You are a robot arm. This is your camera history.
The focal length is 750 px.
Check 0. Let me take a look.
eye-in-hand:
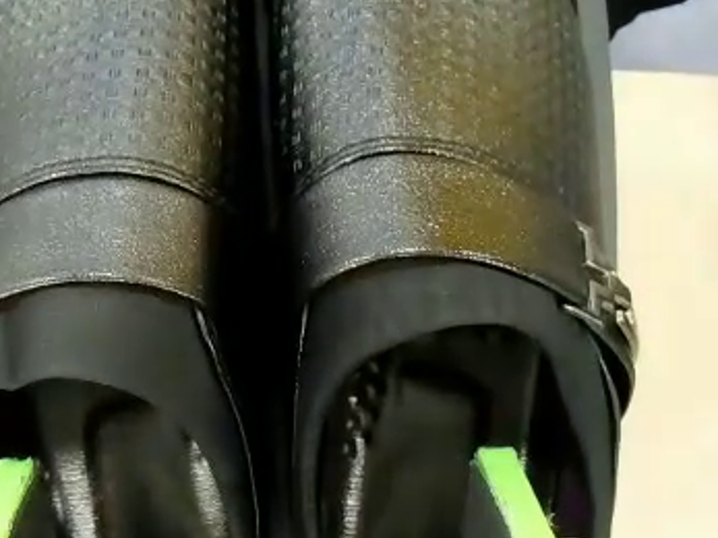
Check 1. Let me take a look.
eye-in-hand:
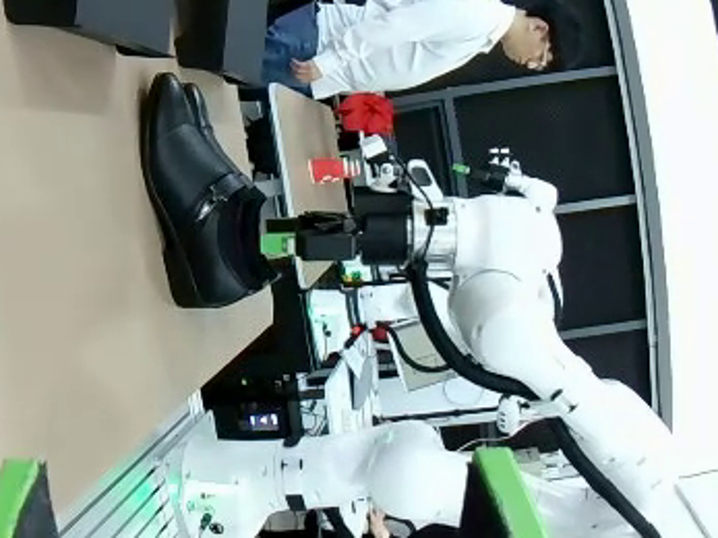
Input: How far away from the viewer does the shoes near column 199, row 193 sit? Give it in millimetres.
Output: 793 mm.
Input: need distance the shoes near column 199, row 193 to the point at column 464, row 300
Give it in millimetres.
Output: 324 mm.
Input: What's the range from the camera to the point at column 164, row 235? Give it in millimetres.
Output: 812 mm.
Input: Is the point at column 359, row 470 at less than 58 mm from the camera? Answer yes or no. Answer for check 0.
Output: No.
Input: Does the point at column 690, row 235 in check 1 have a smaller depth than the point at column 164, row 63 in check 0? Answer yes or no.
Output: No.
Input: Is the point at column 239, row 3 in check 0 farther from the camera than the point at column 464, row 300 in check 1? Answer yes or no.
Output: No.
